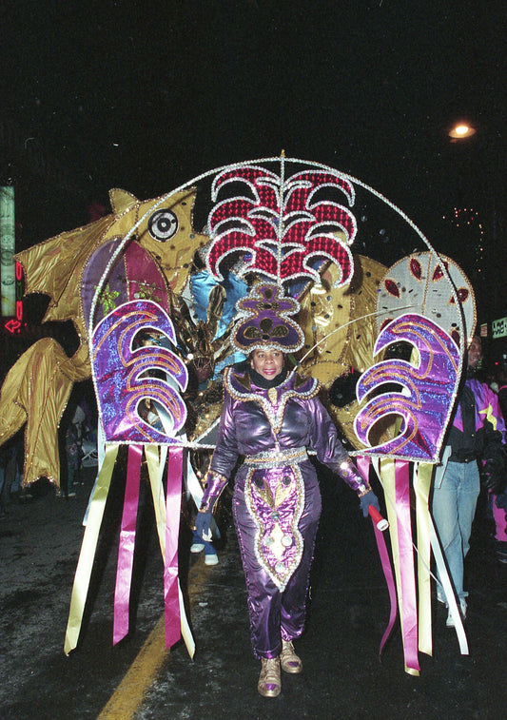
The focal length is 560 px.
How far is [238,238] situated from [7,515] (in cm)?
543

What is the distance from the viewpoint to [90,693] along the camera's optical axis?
304cm

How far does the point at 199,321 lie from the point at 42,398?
153cm

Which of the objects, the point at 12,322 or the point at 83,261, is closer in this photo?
the point at 83,261

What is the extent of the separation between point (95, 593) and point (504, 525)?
3.70m

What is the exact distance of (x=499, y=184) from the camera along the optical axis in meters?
10.5

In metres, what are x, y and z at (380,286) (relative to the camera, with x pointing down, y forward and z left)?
(-0.56, 4.26, -0.97)

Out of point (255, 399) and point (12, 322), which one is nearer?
point (255, 399)

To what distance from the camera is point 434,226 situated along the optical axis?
10.6 m

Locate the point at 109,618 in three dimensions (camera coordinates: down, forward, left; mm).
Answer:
(1879, 4051, 1043)

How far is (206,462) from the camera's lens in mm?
5375

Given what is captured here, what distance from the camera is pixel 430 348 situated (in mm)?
3463

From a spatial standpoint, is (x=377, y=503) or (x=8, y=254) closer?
(x=377, y=503)

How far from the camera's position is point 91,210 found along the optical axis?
1399 cm

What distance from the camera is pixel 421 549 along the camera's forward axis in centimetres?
350

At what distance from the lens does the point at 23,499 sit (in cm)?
784

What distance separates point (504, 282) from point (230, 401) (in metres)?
11.7

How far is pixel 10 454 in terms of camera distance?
7695 millimetres

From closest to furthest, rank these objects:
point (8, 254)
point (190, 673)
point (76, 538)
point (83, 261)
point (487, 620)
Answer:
1. point (190, 673)
2. point (487, 620)
3. point (83, 261)
4. point (76, 538)
5. point (8, 254)

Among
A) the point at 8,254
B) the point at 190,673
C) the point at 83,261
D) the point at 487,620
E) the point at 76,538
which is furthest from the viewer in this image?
the point at 8,254

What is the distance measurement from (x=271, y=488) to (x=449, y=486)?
1414mm

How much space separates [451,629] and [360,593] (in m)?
0.85

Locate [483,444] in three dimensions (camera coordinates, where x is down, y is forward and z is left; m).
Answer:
(0.60, 3.92, -1.62)
